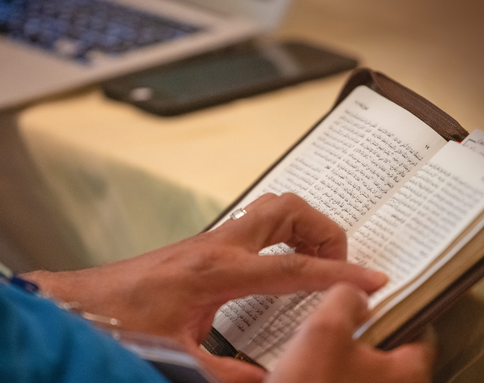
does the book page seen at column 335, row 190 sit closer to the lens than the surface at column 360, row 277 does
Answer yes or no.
No.
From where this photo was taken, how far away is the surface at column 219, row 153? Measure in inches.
Approx. 20.5 in.
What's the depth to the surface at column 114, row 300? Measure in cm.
Approx. 33.4 cm.
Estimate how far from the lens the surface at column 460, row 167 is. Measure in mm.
Approx. 337 mm.
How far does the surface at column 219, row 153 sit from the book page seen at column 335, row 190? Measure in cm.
Approx. 16.6 cm.
